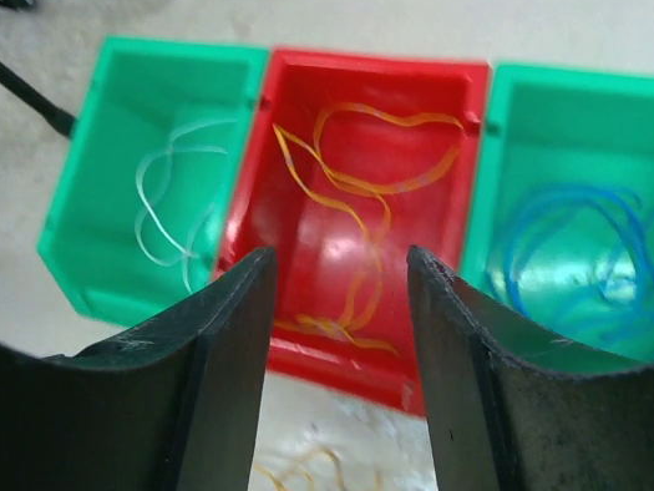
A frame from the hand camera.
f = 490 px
Looking down the gripper's axis, the fingertips are behind the green plastic bin @ x=155, y=89 by 191 mm.
Lining my fingers up with the green plastic bin @ x=155, y=89 takes a sideways move of 129 mm to the left.
